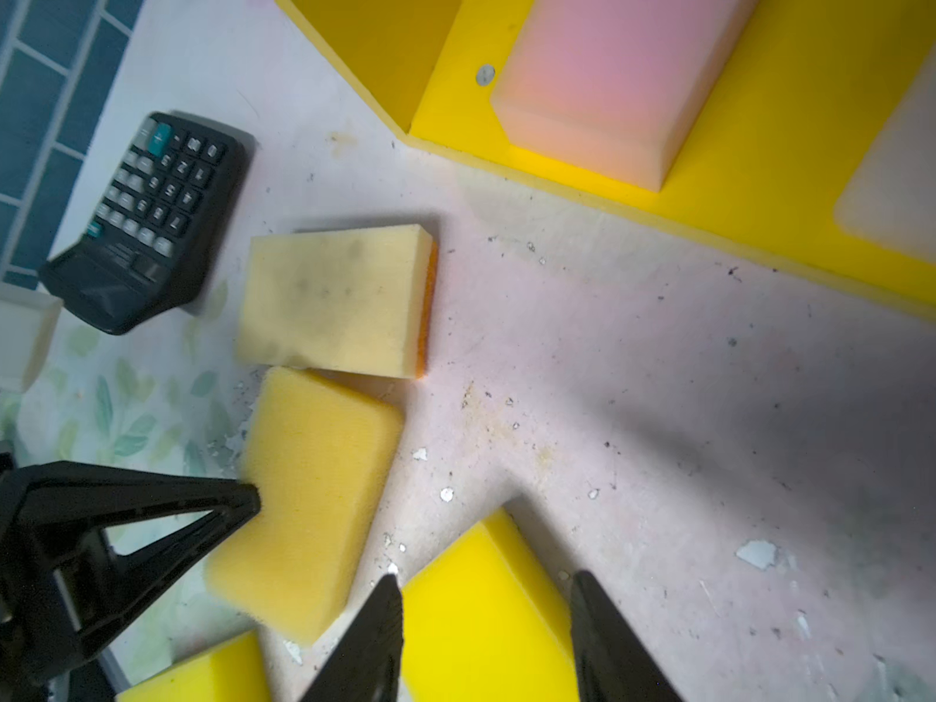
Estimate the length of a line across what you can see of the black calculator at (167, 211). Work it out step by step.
Actual size ~ 14.3 cm
Endpoints: (89, 323), (223, 132)
Size in the image = sqrt((223 - 89)**2 + (323 - 132)**2) = 233 px
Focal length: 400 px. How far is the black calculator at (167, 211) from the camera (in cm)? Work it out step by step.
Depth = focal length * actual size / size in the image = 400 * 14.3 / 233 = 24.5 cm
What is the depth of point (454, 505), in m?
0.192
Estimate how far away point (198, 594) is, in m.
0.254
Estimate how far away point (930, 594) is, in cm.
12.7
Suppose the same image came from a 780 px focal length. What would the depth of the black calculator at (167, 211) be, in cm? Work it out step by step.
Depth = focal length * actual size / size in the image = 780 * 14.3 / 233 = 47.9 cm
